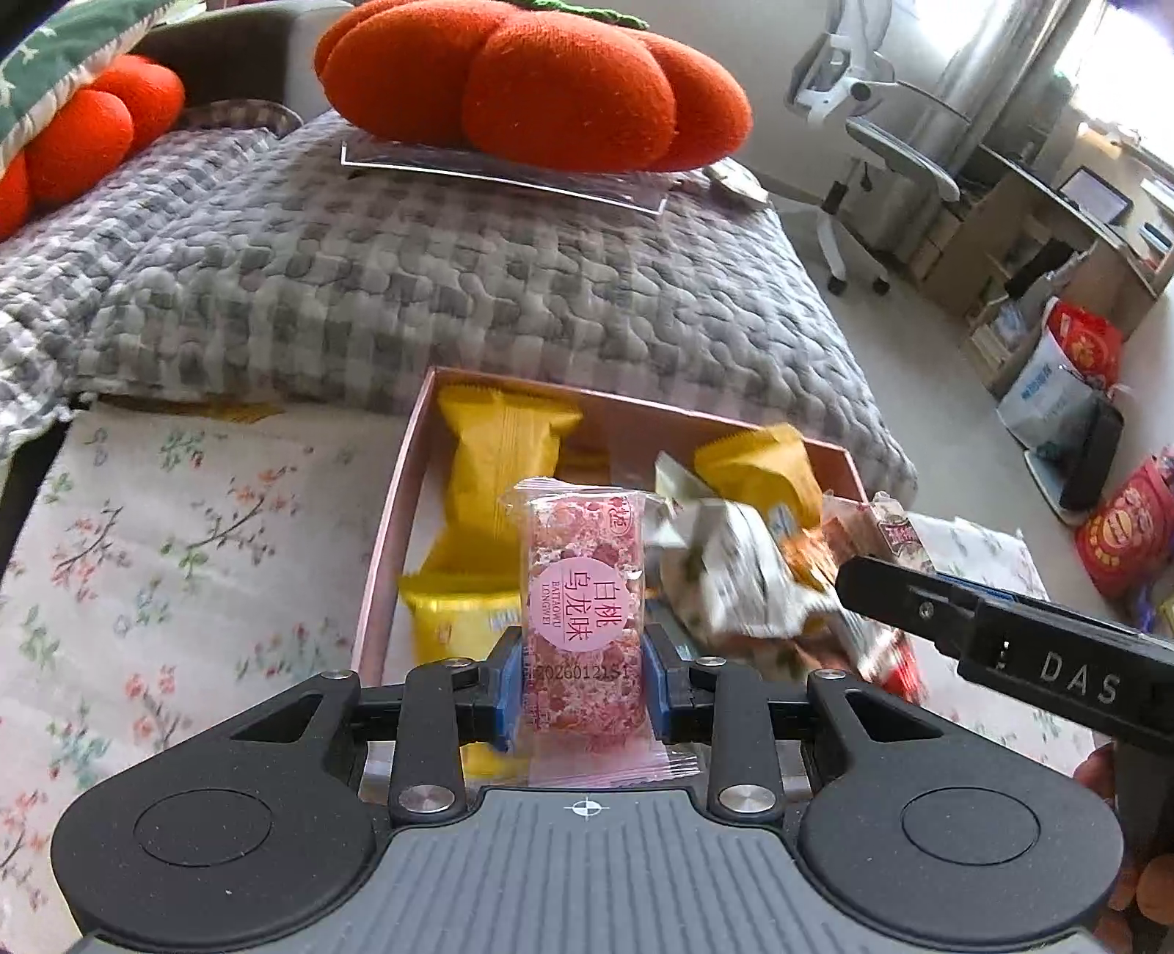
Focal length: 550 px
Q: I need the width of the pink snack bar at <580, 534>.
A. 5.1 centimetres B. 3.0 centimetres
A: B. 3.0 centimetres
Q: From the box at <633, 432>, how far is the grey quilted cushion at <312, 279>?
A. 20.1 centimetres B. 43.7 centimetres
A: A. 20.1 centimetres
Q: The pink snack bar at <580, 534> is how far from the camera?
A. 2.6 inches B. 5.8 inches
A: B. 5.8 inches
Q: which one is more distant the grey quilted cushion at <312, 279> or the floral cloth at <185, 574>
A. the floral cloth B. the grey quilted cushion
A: B. the grey quilted cushion
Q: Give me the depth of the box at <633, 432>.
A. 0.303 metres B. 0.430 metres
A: A. 0.303 metres
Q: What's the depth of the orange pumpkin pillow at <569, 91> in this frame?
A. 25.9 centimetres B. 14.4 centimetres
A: A. 25.9 centimetres
